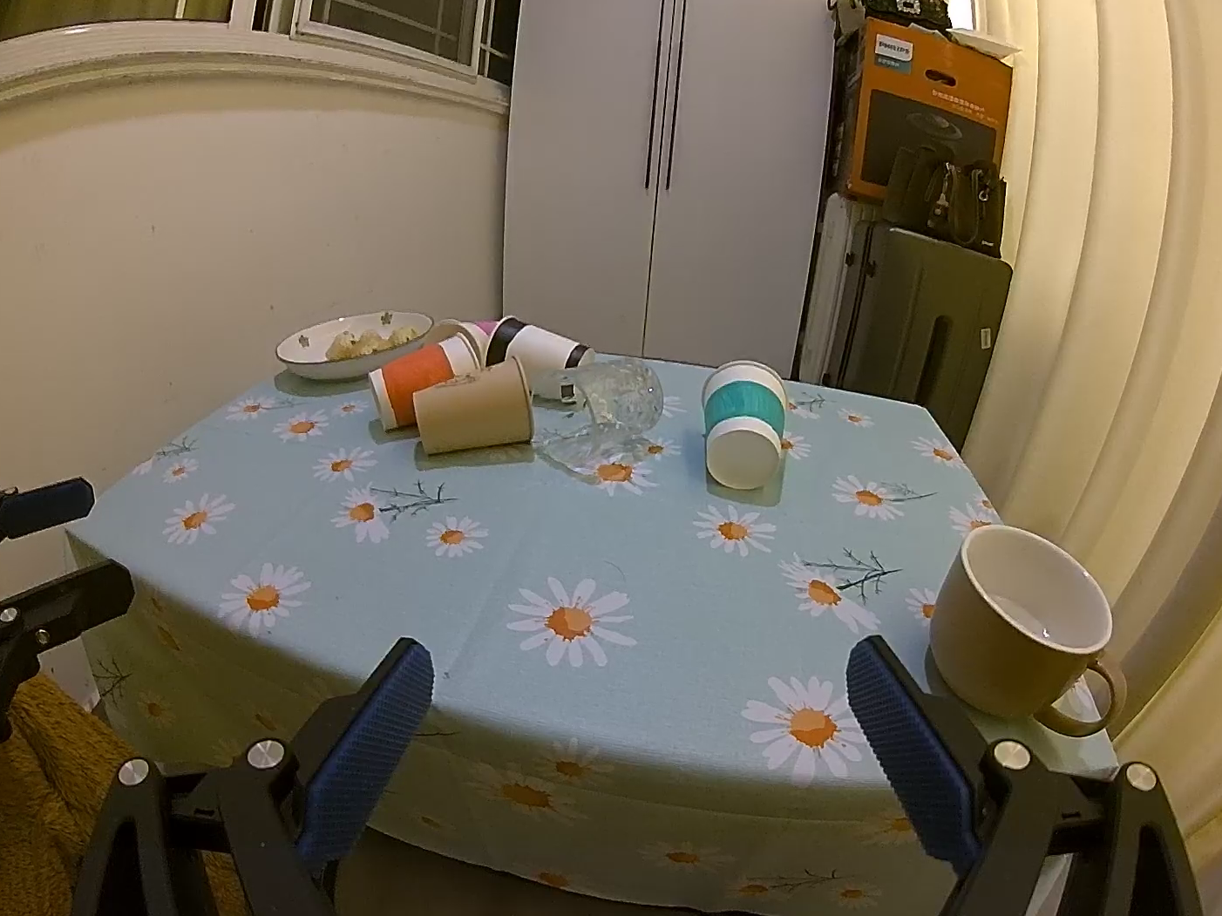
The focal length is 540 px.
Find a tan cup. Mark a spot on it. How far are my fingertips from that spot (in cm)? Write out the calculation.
Where the fingertips would meet: pixel (641, 646), depth: about 12.9 cm
Tan cup: pixel (479, 410), depth: about 38.8 cm
Forward = object depth - fingertip depth = 38.8 - 12.9 = 25.9 cm
Right of the fingertips: about -11.9 cm
Down from the fingertips: about -10.4 cm
Straight-line distance = sqrt(forward^2 + right^2 + down^2) = sqrt(25.9^2 + (-11.9)^2 + (-10.4)^2) = 30.3 cm
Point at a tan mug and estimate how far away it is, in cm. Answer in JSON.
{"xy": [1017, 595], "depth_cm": 26.0}
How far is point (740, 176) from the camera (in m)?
1.40
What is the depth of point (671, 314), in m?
1.69
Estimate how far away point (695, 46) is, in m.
1.19
